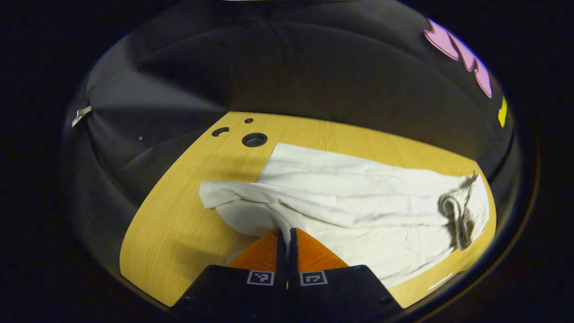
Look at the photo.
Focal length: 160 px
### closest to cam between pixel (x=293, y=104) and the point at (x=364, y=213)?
The point at (x=364, y=213)

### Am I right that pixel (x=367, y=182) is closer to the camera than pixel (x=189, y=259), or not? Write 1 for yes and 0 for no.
0

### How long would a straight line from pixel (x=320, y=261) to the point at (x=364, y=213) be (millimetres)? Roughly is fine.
122 mm

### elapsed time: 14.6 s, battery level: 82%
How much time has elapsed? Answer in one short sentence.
The elapsed time is 14.6 s.

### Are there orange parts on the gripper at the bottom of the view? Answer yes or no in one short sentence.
Yes, the gripper has orange parts.

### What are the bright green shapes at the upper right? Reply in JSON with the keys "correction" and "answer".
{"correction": "The shapes at the upper right are pink, not bright green.", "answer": "They are flat pink shapes against a dark background, but what they are isn't clear."}

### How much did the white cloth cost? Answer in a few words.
Can't tell from the photo.

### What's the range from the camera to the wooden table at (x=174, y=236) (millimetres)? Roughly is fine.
137 mm

